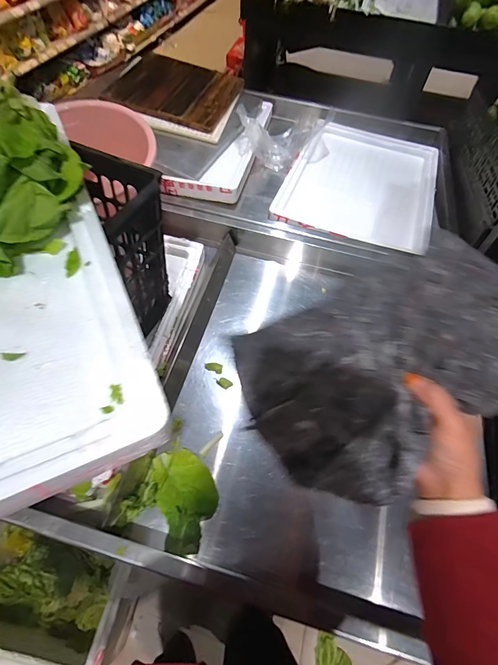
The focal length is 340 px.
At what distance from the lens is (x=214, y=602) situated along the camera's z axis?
1.09m

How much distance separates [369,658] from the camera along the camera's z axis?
3.932 ft

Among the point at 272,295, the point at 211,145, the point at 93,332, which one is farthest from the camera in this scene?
the point at 211,145

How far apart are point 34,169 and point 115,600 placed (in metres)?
1.00

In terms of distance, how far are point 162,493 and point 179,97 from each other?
4.279 ft

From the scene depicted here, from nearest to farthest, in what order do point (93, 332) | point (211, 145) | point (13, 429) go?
1. point (13, 429)
2. point (93, 332)
3. point (211, 145)

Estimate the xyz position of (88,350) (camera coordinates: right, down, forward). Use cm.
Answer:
(-15.5, 1.8, 33.0)

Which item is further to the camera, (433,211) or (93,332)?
(433,211)

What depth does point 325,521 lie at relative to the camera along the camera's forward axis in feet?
2.05

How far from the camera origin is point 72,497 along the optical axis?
1.967 feet

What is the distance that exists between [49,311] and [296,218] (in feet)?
2.68

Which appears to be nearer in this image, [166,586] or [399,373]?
[399,373]

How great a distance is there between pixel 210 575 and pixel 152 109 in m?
1.58

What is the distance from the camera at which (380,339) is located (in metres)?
0.31

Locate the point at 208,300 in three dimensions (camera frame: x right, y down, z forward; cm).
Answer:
(-10.2, -8.1, 86.3)

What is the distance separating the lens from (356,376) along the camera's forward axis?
308mm

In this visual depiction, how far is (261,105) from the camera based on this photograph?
1.38 meters

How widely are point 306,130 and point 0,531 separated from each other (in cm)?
169.3

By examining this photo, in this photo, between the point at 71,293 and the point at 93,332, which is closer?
the point at 93,332

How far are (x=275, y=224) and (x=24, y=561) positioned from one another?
50.83 inches

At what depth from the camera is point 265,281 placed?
941 mm

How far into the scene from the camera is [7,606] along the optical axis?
1.02 m

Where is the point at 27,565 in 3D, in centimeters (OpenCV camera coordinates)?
(-69.4, 73.0, 107.2)
